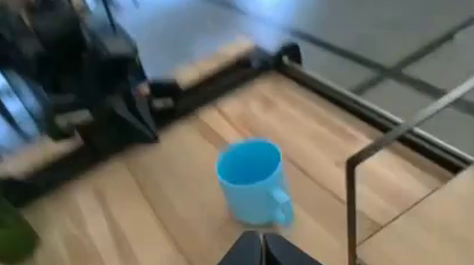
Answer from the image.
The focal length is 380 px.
1. If the image were displayed upside down on a monitor, which of the handle or the blue mug would a viewer see further down the screen?
The blue mug.
2. If you slide a sheet of paper up over the printed photo from its bottom edge, which of the blue mug or the handle gets hidden first?
The handle.
